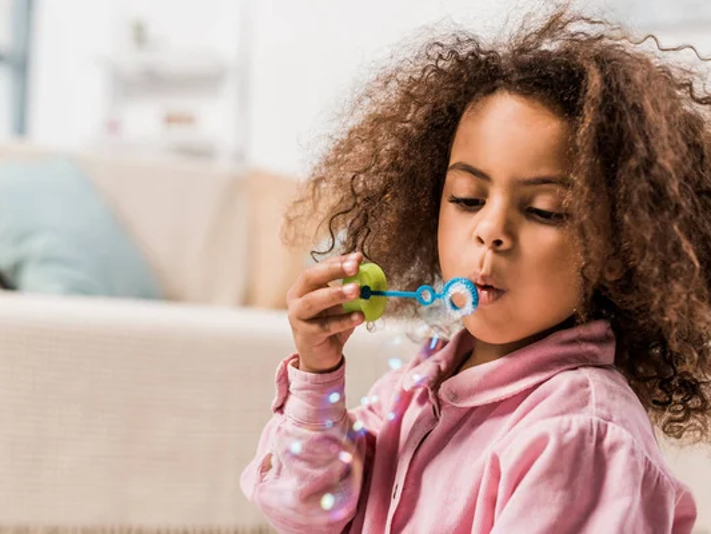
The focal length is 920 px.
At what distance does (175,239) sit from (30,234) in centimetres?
37

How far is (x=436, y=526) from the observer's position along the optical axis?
68 cm

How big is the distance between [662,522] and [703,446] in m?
0.46

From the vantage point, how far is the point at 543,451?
1.99 feet

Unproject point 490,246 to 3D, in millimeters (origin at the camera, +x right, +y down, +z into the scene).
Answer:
(98, -15, 663)

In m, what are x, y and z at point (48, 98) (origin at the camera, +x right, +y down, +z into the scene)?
(-1.24, -0.68, 3.71)

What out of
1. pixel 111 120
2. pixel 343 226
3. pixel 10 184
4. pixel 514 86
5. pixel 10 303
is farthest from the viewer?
pixel 111 120

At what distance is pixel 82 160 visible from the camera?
2.03 m

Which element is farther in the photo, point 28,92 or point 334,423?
point 28,92

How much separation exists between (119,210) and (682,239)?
158 centimetres

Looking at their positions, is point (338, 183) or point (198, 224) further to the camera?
point (198, 224)

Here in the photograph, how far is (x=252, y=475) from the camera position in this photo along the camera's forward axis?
0.80m

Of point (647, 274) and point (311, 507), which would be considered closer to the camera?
point (647, 274)

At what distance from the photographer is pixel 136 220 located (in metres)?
2.03

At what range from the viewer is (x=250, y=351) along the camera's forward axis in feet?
4.07

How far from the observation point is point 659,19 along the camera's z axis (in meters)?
2.45

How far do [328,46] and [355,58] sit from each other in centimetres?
26

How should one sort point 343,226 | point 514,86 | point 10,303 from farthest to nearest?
point 10,303, point 343,226, point 514,86

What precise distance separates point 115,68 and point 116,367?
8.65ft

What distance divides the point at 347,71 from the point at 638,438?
7.28 ft

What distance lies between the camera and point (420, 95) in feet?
2.66

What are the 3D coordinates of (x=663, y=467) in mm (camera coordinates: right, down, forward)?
(212, 138, 627)

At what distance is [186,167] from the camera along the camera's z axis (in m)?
2.14
